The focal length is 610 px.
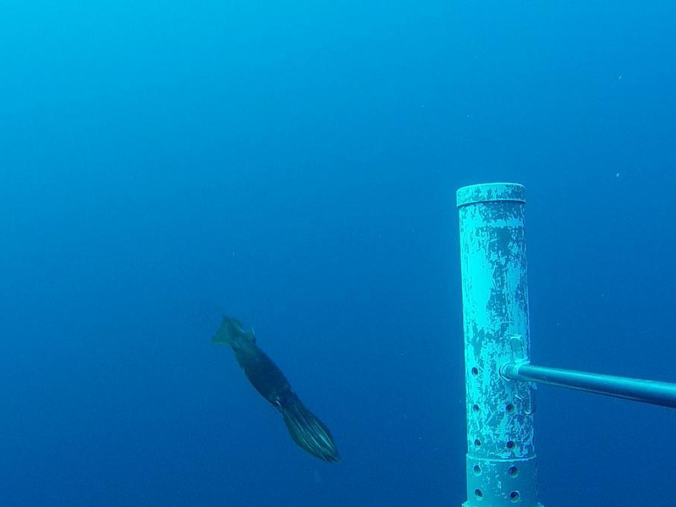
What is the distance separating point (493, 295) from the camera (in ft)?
2.42

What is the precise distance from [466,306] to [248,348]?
0.63 metres

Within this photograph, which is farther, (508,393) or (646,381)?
(508,393)

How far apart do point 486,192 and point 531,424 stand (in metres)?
0.28

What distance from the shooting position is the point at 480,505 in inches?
28.9

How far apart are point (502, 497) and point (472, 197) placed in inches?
13.9

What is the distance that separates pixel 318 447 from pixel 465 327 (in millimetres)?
538

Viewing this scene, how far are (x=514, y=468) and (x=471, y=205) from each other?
31 cm

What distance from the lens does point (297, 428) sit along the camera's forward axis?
3.91 feet

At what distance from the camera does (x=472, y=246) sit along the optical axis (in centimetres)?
75

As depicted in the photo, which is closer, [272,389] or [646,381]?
[646,381]

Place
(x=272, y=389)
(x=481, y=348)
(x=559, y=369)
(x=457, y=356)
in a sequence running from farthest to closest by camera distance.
(x=457, y=356)
(x=272, y=389)
(x=481, y=348)
(x=559, y=369)

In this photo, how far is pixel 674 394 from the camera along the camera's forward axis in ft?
1.58

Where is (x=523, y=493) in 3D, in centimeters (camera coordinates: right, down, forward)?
(22, 28, 72)

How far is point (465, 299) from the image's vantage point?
78 cm

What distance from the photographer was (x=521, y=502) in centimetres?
72

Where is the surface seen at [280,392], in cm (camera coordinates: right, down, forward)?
(-12, 28, 124)

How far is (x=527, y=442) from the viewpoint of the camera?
2.40ft

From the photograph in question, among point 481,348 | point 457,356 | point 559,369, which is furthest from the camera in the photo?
point 457,356

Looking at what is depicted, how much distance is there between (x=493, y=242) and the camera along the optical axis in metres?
0.74

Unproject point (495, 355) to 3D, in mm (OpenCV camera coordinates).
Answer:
(185, 120, 726)

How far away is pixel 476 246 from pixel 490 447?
24 cm

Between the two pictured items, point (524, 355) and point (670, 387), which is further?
point (524, 355)
